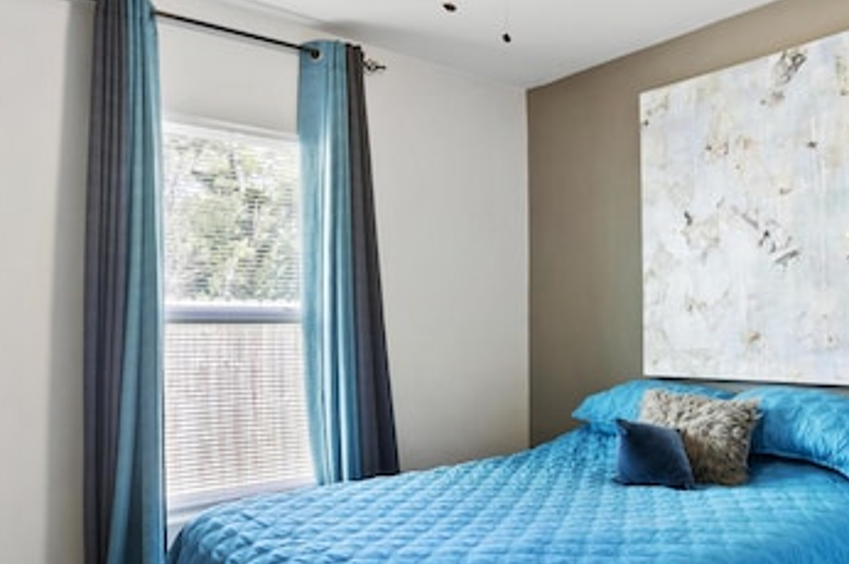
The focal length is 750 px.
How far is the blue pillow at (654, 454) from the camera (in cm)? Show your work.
Edges: (614, 477), (694, 477)
Real size ≈ 26.2 cm
Apparent size = 694 - 614 = 80 px
Distance = focal length × real size / apparent size = 750 × 26.2 / 80 = 245.6 cm
